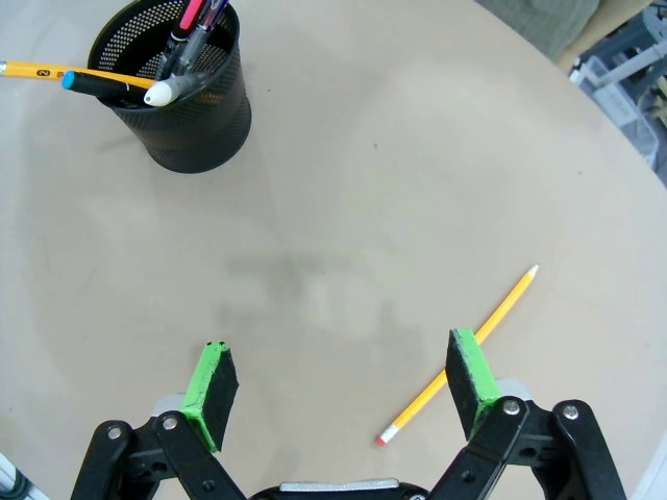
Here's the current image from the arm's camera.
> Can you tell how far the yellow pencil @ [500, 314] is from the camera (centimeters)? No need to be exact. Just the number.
26
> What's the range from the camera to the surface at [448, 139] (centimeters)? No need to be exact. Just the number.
27
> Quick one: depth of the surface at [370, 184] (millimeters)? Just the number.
258
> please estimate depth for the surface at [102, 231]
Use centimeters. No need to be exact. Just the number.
23
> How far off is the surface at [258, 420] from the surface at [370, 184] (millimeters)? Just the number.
178
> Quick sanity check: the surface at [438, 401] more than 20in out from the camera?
No
